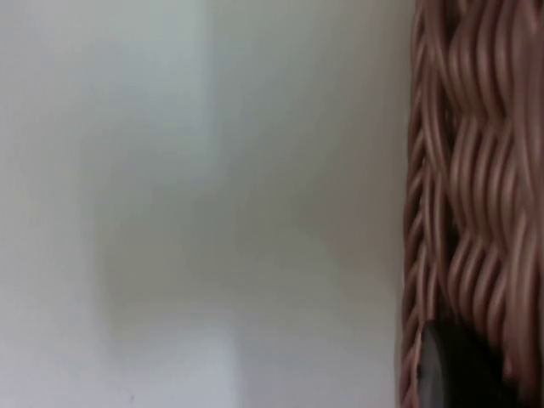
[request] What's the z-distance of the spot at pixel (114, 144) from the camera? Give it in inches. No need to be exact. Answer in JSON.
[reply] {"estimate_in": 4}
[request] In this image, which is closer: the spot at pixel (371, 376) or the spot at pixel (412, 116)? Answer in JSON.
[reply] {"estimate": "spot at pixel (412, 116)"}
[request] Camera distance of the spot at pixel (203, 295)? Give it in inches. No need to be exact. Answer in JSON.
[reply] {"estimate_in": 5}
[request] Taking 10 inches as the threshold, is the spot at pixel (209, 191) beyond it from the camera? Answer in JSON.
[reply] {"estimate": false}
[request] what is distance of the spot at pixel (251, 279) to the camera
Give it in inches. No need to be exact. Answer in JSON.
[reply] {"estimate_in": 5}
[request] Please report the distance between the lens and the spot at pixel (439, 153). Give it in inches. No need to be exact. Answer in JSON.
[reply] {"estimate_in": 4}
